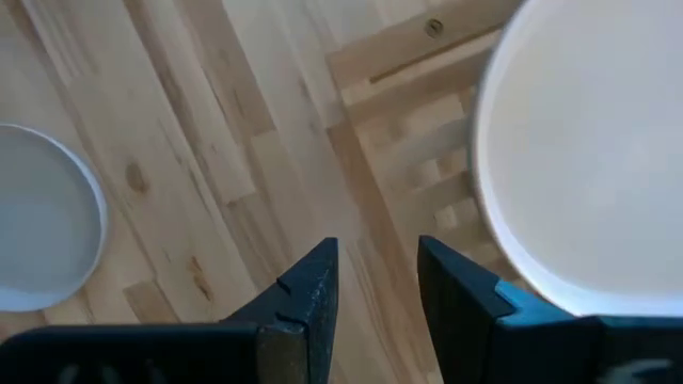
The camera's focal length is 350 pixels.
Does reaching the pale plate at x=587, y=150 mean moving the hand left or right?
Right, judging by the image.
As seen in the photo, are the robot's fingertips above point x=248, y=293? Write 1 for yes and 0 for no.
1.
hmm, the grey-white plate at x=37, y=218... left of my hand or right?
Confirmed: left.
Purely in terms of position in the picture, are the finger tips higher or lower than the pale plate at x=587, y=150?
In the picture, the finger tips appear lower than the pale plate at x=587, y=150.
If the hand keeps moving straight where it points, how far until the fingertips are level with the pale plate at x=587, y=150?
The pale plate at x=587, y=150 is 2.6 inches ahead.
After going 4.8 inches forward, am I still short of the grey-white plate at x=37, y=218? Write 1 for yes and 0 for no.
1
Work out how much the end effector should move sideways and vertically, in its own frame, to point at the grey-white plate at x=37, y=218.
It's 13.1 inches to the left and 3.7 inches down.
